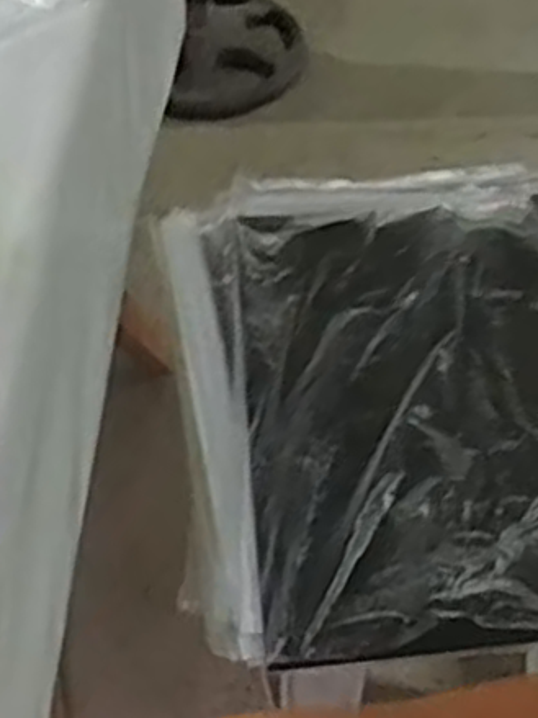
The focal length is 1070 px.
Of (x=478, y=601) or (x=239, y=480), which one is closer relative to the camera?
(x=478, y=601)

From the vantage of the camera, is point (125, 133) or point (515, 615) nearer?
point (515, 615)

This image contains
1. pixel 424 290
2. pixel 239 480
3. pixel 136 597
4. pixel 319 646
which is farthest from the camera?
pixel 136 597

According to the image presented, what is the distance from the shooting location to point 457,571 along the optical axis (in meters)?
0.849

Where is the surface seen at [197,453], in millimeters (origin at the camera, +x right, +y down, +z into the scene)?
(-65, 87, 974)

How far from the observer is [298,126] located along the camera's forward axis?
1.850 meters

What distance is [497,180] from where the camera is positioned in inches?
45.58

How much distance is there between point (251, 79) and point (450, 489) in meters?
1.362

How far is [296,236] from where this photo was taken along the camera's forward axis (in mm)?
1090

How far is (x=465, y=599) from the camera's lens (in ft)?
2.746

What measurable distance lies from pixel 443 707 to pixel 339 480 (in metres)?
0.507

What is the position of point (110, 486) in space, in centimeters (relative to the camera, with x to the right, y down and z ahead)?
(-22.3, 18.2, 151.7)

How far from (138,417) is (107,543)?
18.6cm

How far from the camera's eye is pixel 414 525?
876 millimetres

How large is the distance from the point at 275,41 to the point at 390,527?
1400 millimetres

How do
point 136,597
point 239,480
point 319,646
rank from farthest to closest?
point 136,597
point 239,480
point 319,646

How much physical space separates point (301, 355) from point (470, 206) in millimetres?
260

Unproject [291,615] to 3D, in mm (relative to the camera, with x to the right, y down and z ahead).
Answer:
(18, 205, 839)

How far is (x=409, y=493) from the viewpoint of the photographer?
2.972ft

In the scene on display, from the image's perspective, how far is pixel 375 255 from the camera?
107.7cm

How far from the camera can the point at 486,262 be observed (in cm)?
104.9

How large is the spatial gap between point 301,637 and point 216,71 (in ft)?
4.850

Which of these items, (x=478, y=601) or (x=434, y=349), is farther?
(x=434, y=349)
